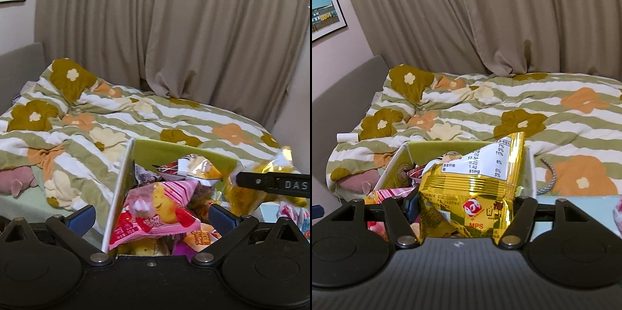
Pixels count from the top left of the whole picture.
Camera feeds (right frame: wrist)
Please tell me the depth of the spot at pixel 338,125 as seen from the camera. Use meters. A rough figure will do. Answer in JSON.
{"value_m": 0.93}
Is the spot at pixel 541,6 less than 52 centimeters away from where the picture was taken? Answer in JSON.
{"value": false}
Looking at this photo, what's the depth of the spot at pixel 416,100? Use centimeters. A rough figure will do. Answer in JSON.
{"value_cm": 105}
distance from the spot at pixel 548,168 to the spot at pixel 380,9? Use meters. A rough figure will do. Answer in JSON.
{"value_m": 1.59}
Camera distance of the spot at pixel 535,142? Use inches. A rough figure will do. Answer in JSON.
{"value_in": 26}
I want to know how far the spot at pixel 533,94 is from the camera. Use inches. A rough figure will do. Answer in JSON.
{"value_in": 35}
